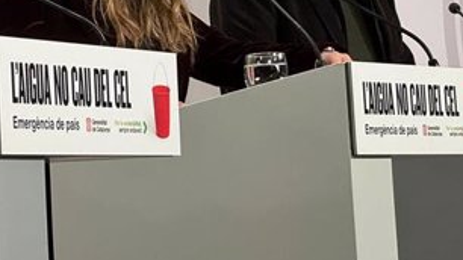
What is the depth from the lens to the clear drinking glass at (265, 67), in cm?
368.2
